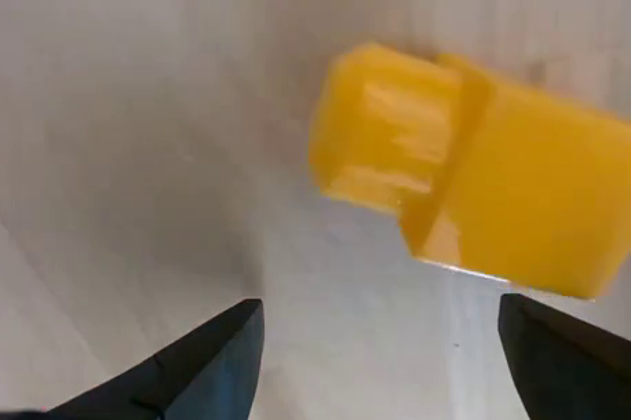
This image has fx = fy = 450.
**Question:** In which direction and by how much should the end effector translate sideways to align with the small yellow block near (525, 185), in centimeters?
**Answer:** right 2.2 centimeters

